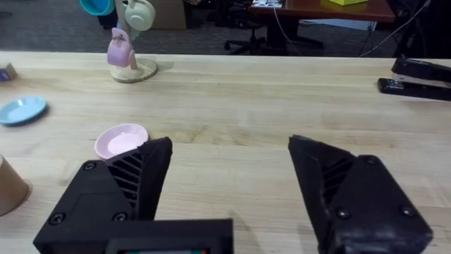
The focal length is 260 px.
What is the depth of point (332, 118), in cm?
45.0
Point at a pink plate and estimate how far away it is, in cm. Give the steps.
Pixel: (125, 136)
Edge pixels: (95, 148), (145, 129)
Size in the image = √((145 - 95)² + (148 - 129)²) = 53 px
Actual size ≈ 7.8 cm
Distance from the camera = focal length × actual size / size in the image = 260 × 7.8 / 53 = 38.3 cm
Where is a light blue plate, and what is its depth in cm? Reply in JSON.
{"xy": [24, 109], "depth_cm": 48.0}
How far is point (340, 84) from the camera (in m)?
0.534
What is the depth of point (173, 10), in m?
3.016
